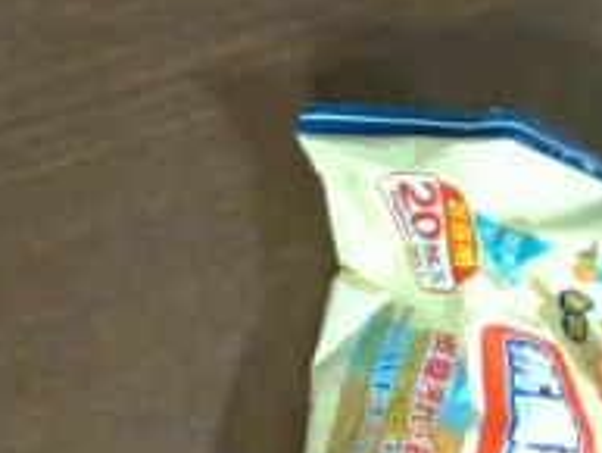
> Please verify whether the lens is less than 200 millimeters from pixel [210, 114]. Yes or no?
no
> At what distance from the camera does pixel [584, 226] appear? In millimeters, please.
342 millimeters
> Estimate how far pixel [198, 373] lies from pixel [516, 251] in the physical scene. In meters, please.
0.111 meters
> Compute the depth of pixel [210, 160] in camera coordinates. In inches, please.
14.0 inches
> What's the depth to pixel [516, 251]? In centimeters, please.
33.7 centimeters
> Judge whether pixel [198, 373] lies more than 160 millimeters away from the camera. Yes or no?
yes
